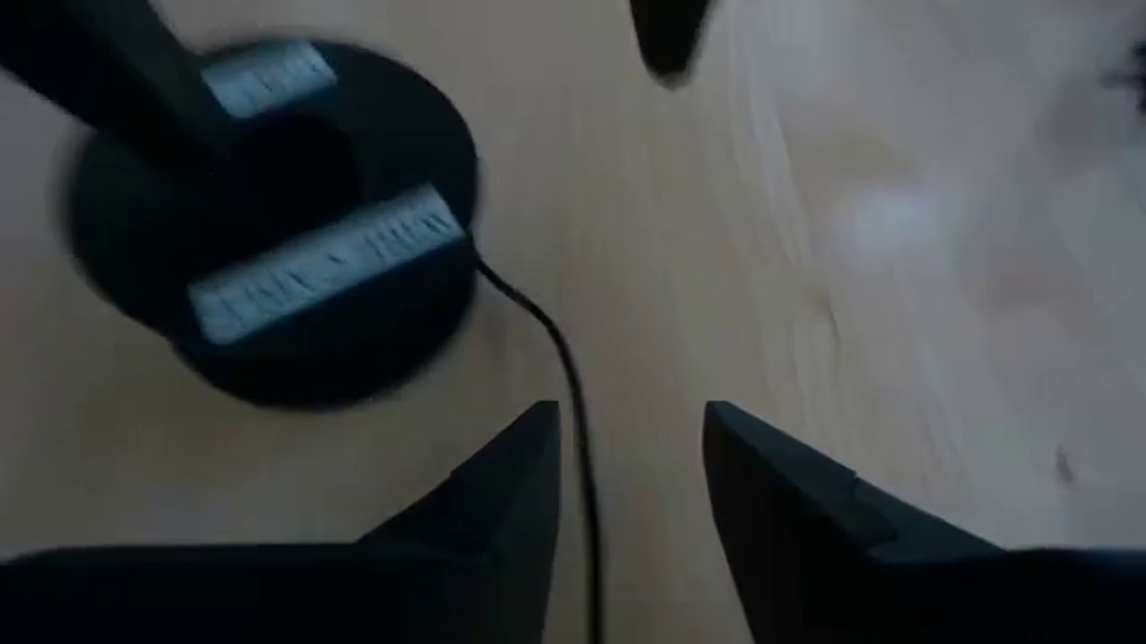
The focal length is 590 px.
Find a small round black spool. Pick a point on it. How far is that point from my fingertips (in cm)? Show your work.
Where the fingertips would meet: at (636, 425), depth ≈ 10.9 cm
Small round black spool: at (367, 142), depth ≈ 10.8 cm
Ahead = object depth − fingertip depth = 10.8 − 10.9 = -0.1 cm
Right of the fingertips ≈ -5.0 cm
Down from the fingertips ≈ -5.2 cm
Straight-line distance = √(ahead² + right² + down²) = √((-0.1)² + (-5.0)² + (-5.2)²) = 7.2 cm
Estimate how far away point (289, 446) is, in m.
0.114
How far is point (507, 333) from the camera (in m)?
0.133
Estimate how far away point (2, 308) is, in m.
0.116
